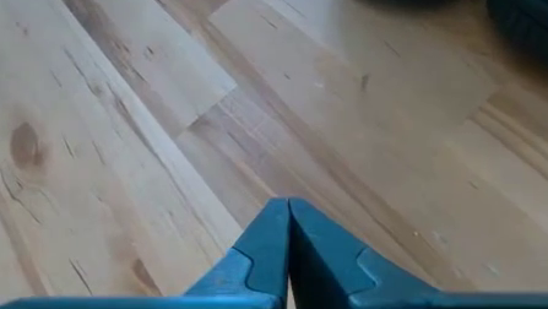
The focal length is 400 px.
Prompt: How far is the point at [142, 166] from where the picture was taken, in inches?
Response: 7.6 in

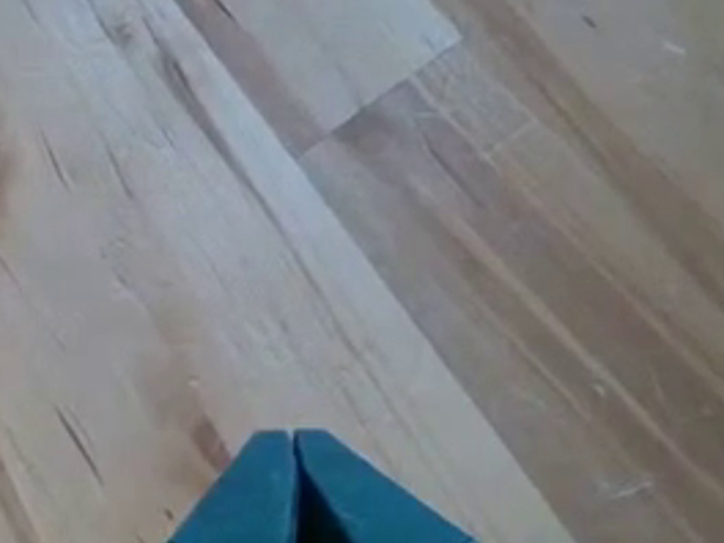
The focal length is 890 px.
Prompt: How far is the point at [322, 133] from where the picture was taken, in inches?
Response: 7.6 in

